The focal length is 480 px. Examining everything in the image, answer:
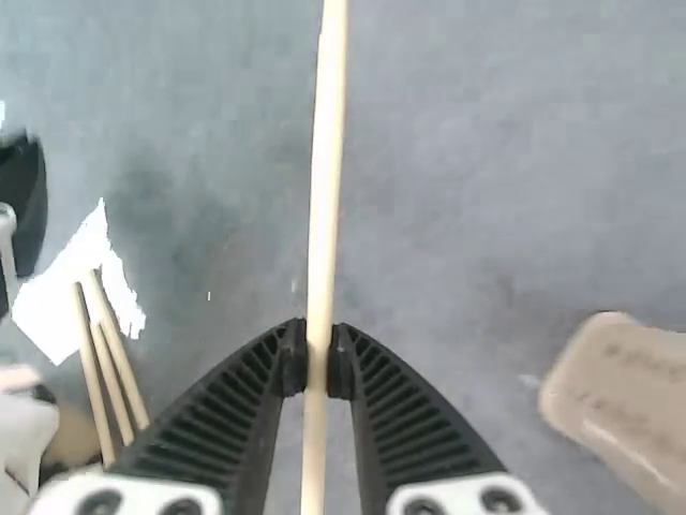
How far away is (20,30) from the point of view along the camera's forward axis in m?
0.256

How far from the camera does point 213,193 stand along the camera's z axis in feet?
0.867

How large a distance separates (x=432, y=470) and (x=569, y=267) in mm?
219

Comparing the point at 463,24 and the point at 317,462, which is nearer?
the point at 317,462

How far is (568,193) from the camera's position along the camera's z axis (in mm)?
269

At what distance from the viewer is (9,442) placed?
0.737 feet

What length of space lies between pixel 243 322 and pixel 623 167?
22.7 centimetres

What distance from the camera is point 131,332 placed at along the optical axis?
0.877ft

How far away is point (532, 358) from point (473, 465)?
0.206m

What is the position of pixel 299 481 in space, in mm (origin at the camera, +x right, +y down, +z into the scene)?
(-30, 125, 272)

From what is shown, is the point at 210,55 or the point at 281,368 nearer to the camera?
the point at 281,368

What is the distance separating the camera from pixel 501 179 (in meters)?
0.268

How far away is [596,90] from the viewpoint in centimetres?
26.6

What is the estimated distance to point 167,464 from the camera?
8.2cm

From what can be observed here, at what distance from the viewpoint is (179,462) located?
0.082m

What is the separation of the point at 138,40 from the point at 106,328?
0.512 ft

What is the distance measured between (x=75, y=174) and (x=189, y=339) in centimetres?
10.8

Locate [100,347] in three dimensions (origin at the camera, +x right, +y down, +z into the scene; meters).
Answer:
(-0.138, 0.049, 0.265)

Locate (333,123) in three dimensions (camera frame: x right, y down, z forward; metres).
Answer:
(-0.005, -0.032, 0.114)

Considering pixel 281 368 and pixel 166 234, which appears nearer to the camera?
pixel 281 368

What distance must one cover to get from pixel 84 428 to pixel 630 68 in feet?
1.181
